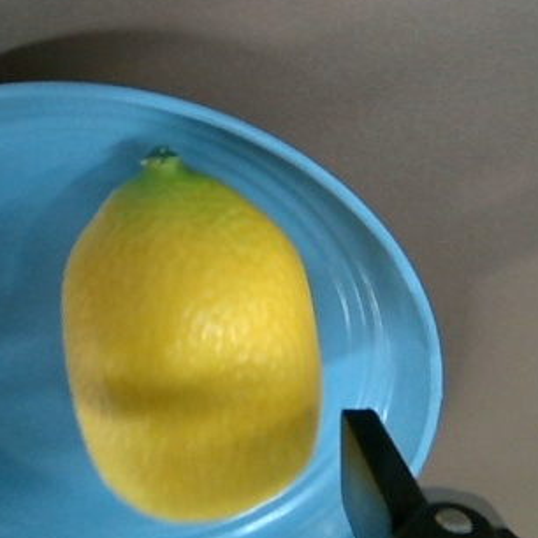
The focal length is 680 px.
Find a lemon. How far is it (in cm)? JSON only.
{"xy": [190, 336], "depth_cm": 14.2}
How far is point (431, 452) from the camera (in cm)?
23.2
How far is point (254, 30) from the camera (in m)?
0.17
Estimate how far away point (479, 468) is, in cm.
23.5
